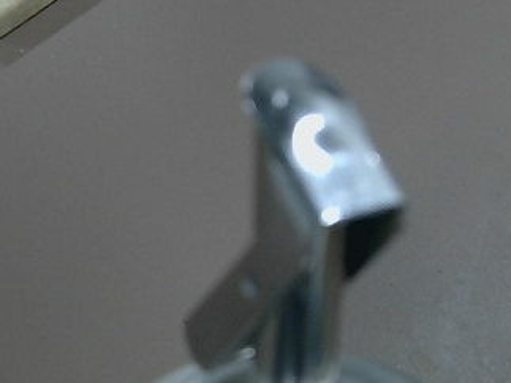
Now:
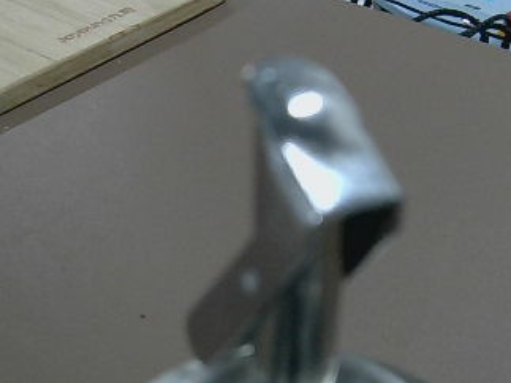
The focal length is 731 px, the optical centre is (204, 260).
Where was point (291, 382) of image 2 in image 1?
moved
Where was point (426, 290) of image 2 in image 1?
[454, 302]
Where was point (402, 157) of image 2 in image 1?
[442, 124]
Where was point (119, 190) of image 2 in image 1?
[151, 152]
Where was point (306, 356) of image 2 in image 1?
on the gripper
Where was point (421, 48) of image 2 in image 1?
out of view
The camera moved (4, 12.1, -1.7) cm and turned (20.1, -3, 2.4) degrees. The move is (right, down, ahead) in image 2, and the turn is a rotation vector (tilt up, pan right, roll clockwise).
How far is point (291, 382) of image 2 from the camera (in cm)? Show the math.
Match in image 1: it moved, so can't triangulate
Depth by eye ≈ 12.7 cm
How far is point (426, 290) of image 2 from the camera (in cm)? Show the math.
Match in image 1: (454, 302)
Lens distortion: small
With the camera's turn undone = (454, 302) rotated by (-20.1, 3, -2.4) degrees = (529, 567)
Shift in y = 567 - 290 = 277 px
Pixels from centre = 567 - 260 = 307 px
Depth = (focal length * move down - pixels from centre * move ahead) / shift = (731 * 12.1 - 307 * (-1.7)) / 277 = (8845.1 - (-521.9)) / 277 = 9367 / 277 = 33.8 cm
